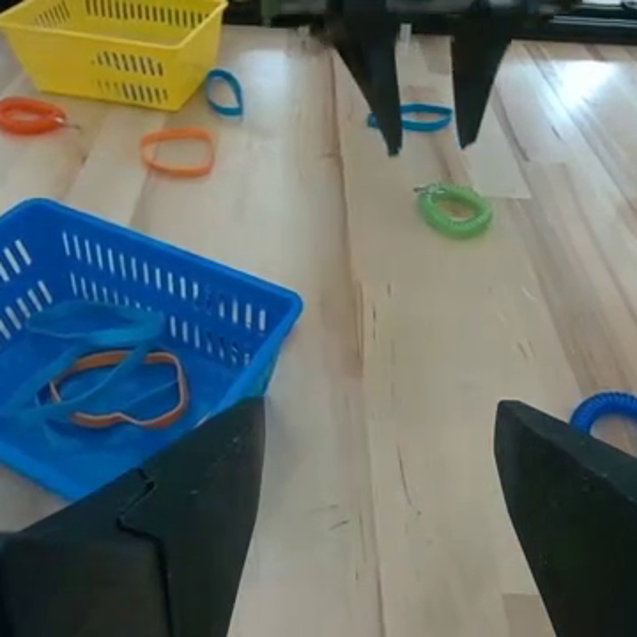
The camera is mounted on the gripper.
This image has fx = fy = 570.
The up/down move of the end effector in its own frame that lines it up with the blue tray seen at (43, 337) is 5.1 centimetres down.
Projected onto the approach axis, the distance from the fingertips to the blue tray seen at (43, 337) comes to 16.7 centimetres.
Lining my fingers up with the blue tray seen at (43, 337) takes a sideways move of 15.7 centimetres left.
